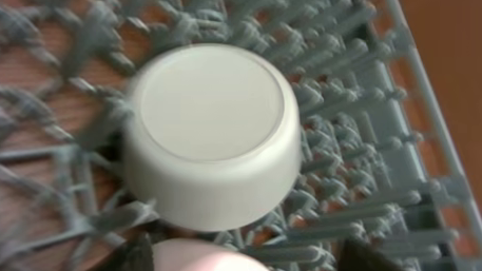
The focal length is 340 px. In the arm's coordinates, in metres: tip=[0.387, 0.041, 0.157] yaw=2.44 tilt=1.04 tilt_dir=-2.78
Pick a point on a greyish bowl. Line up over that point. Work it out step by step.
Greyish bowl: at (211, 134)
Spot straight below the gripper: (77, 265)
Gap right in the picture: about 0.025 m
Gap up in the picture: about 0.062 m
Picture right, in the arm's axes = (cos(yaw), sin(yaw)) = (cos(2.44), sin(2.44)) = (-0.764, 0.645)
Picture up, in the arm's axes = (-sin(yaw), cos(yaw)) = (-0.645, -0.764)
Move = gap right * picture right + gap up * picture up = 0.025 * (-0.764, 0.645) + 0.062 * (-0.645, -0.764) = (-0.059, -0.031) m
Target = tip + move = (0.387, 0.041) + (-0.059, -0.031) = (0.328, 0.010) m
Distance to move = sqrt((-0.059)^2 + (-0.031)^2) = 0.067 m
Lined up to begin with (within 0.02 m)? 0.067 >= 0.02, so no
